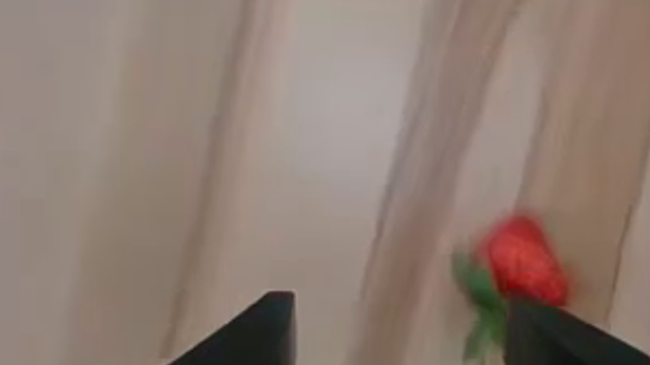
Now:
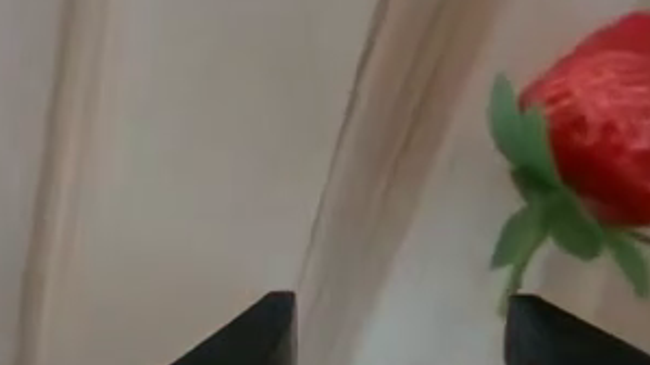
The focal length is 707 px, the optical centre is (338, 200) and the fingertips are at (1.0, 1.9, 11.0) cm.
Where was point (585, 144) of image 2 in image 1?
[511, 277]
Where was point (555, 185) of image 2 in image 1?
[496, 302]
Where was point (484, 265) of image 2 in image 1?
[458, 363]
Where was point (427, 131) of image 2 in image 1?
[409, 300]
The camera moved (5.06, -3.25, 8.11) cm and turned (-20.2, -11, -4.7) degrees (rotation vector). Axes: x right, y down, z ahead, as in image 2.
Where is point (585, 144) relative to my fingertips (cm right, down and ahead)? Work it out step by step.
Match in image 1: (511, 277)
Lens distortion: small
With the camera's turn undone = (511, 277) rotated by (20.2, 11, 4.7) degrees = (674, 42)
Disparity in y = 42 - 144 = -102 px
Pixels from centre = 42 - 200 = -158 px
Depth = (focal length × move down - pixels from centre × move ahead) / disparity = (707 × (-3.25) - (-158) × 8.11) / (-102) = (-2297.75 - (-1281.38)) / (-102) = -1016.37 / (-102) = 10.0 cm
Right of the camera = (x - centre x) × depth / focal length = (585 - 338) × 10.0 / 707 = 3.5 cm
Down from the camera = (y - centre y) × depth / focal length = (144 - 200) × 10.0 / 707 = -0.8 cm
From the fingertips = (right, down, depth) - fingertips = (3.5, -0.8, 10.0) - (1.0, 1.9, 11.0) = (2.5, -2.7, -1.0) cm
Between the fingers? no
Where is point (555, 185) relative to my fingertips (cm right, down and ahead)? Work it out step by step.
Match in image 1: (496, 302)
Lens distortion: small
With the camera's turn undone = (496, 302) rotated by (20.2, 11, 4.7) degrees = (651, 68)
Disparity in y = 68 - 185 = -117 px
Pixels from centre = 68 - 200 = -132 px
Depth = (focal length × move down - pixels from centre × move ahead) / disparity = (707 × (-3.25) - (-132) × 8.11) / (-117) = (-2297.75 - (-1070.52)) / (-117) = -1227.23 / (-117) = 10.5 cm
Right of the camera = (x - centre x) × depth / focal length = (555 - 338) × 10.5 / 707 = 3.2 cm
Down from the camera = (y - centre y) × depth / focal length = (185 - 200) × 10.5 / 707 = -0.2 cm
From the fingertips = (right, down, depth) - fingertips = (3.2, -0.2, 10.5) - (1.0, 1.9, 11.0) = (2.2, -2.1, -0.5) cm
Between the fingers? no
